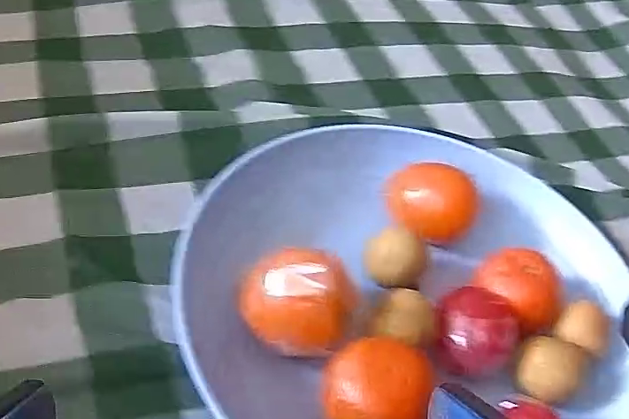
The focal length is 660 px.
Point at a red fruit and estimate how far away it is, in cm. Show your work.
Position in the image: (477, 327)
Edges: (477, 287), (477, 376)
Apparent span = 376 − 287 = 89 px
Actual span ≈ 3.2 cm
Distance from the camera = focal length × actual span ÷ apparent span = 660 × 3.2 ÷ 89 = 23.7 cm
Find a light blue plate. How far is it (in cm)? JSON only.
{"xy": [310, 187], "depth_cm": 28.5}
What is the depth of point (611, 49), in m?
0.464
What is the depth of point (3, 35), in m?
0.351
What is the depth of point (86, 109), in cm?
32.0
